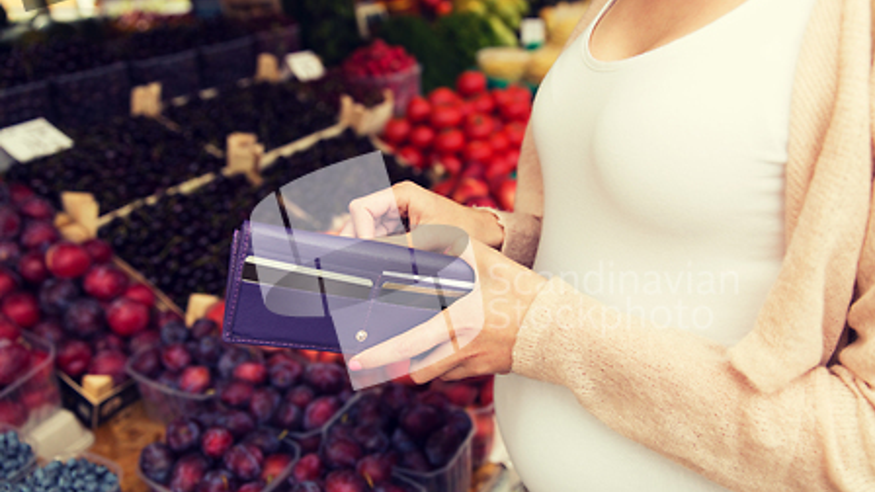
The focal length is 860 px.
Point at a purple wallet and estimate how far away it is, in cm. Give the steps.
Location: (333, 289)
Opposite edges: (227, 289), (473, 287)
Size in pixels = sqrt((473 - 227)^2 + (289 - 287)^2) = 246 px
Real size ≈ 15.7 cm
Depth = focal length * real size / size in pixels = 860 * 15.7 / 246 = 54.9 cm
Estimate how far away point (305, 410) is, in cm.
101.5
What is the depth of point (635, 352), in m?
0.535
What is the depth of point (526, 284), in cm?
55.8
